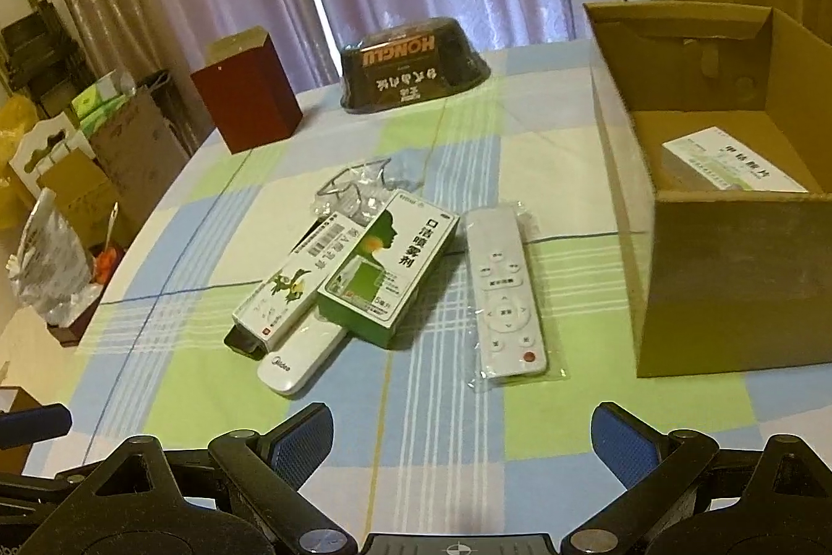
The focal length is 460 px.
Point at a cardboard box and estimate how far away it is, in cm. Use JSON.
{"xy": [738, 280], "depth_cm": 18.3}
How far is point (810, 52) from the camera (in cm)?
27.4
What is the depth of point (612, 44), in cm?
39.4
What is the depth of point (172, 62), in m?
1.36
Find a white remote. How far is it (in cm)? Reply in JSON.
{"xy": [509, 328], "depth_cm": 28.5}
